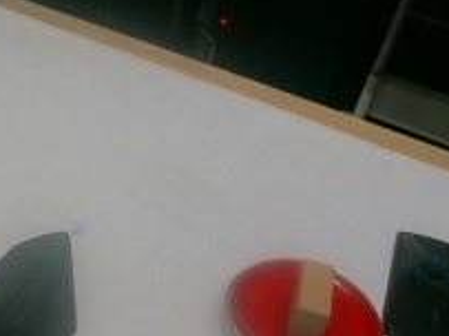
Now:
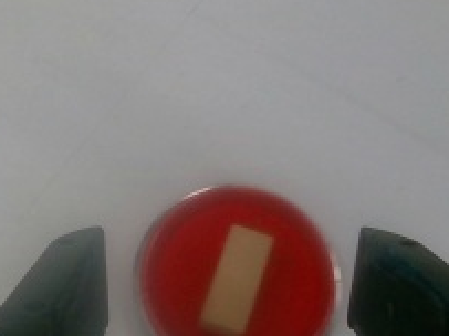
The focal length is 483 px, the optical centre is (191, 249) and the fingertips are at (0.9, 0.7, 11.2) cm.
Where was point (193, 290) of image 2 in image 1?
[278, 311]
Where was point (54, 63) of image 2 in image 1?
[144, 192]
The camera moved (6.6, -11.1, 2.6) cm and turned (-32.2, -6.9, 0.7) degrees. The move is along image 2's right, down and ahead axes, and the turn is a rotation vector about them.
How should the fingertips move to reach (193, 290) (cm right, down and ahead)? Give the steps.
In image 1: (278, 311)
Lens distortion: small
With the camera's turn undone = (278, 311) rotated by (32.2, 6.9, -0.7) degrees = (352, 20)
Shift in y = 20 - 290 = -270 px
Pixels from centre = 20 - 249 = -229 px
Depth = (focal length * move down - pixels from centre * move ahead) / shift = (483 * (-11.1) - (-229) * 2.6) / (-270) = (-5361.3 - (-595.4)) / (-270) = -4765.9 / (-270) = 17.7 cm
Right of the camera = (x - centre x) * depth / focal length = (193 - 191) * 17.7 / 483 = 0.1 cm
Down from the camera = (y - centre y) * depth / focal length = (290 - 249) * 17.7 / 483 = 1.5 cm
Offset = (right, down, depth) - fingertips = (0.1, 1.5, 17.7) - (0.9, 0.7, 11.2) = (-0.8, 0.8, 6.5) cm
Is that point where the fingertips would close? no
